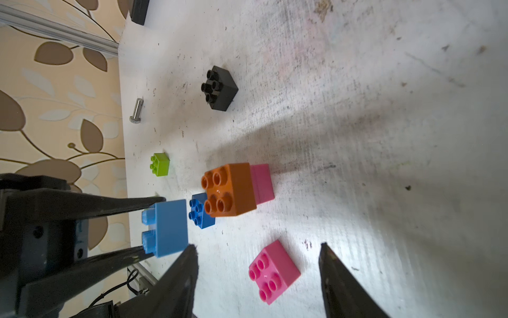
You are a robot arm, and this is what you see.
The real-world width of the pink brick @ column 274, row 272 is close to 1.4 in.
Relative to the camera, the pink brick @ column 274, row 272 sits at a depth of 5.5 in.
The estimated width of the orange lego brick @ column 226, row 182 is 1.4 in.
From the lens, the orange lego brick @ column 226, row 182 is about 4.7 in away.
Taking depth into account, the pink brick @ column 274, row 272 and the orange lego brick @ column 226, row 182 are 3.2 in apart.
